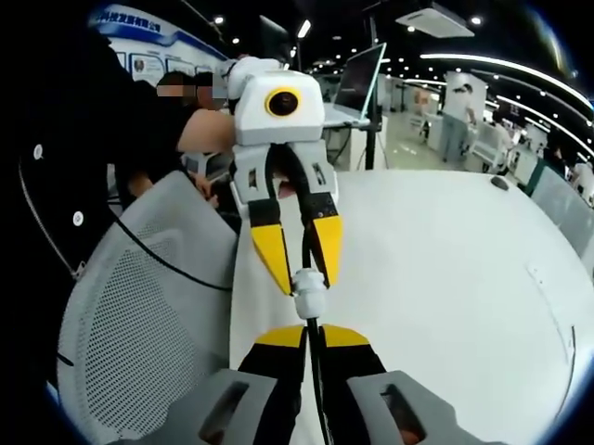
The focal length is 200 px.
When you look at this picture and think about how far things are from the camera, which would you say is nearer, the surface at (254,292) or the surface at (431,238)?
surface at (254,292)
What depth does the camera see the surface at (333,281) at in centimeters?
12.5
Pick the farther one: the surface at (391,271) or the surface at (321,235).
surface at (391,271)
How much distance separates the camera from the surface at (444,352) in centimeters?
15.8
In this picture, how far from the camera is the surface at (281,296) in centimeters?
24.9
Length of the straight line joining the surface at (391,271) and the surface at (333,281) in centimeters?
18.2
How far apart are the surface at (431,238) and the surface at (281,296) in real space, point to point in centimeters?
28.2
